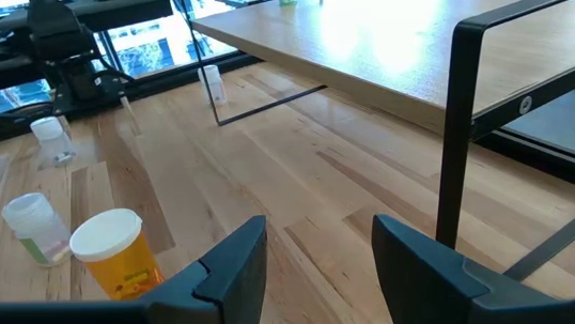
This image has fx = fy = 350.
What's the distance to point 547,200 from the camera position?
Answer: 285 millimeters.
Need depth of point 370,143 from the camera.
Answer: 395 millimeters.
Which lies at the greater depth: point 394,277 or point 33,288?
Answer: Point 33,288.
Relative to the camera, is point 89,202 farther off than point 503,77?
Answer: Yes.
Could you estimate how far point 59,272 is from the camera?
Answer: 301 millimeters.
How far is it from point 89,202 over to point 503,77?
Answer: 409 millimeters.
